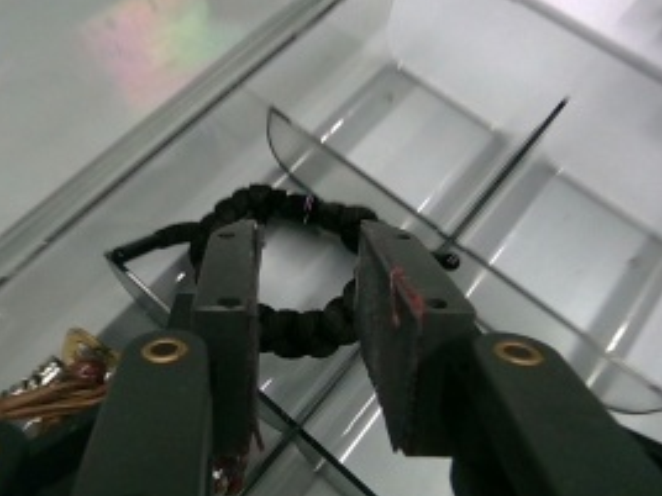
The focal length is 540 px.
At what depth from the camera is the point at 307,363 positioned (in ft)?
0.46

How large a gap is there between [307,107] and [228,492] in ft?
0.37

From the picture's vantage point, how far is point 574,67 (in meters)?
0.15

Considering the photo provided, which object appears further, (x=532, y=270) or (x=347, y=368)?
(x=532, y=270)

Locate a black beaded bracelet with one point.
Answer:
(282,265)

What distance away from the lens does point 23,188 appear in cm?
15.0

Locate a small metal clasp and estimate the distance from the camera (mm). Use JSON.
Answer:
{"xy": [80, 346], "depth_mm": 119}

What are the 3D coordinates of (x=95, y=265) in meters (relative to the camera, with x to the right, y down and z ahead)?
(-0.057, 0.004, 0.123)

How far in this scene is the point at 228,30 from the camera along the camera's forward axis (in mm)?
187

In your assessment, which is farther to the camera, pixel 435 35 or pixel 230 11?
pixel 230 11

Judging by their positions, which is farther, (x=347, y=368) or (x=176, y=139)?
(x=347, y=368)

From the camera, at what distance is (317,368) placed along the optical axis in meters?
0.14

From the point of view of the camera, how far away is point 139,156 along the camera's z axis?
110 millimetres

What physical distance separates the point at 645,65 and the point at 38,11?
0.721 feet

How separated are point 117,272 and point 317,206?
5.5 centimetres

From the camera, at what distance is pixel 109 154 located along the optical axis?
15.9 cm

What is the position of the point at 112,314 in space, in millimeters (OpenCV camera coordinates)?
(-58, 18, 136)

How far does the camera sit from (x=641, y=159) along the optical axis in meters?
0.19

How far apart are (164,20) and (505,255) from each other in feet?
0.46
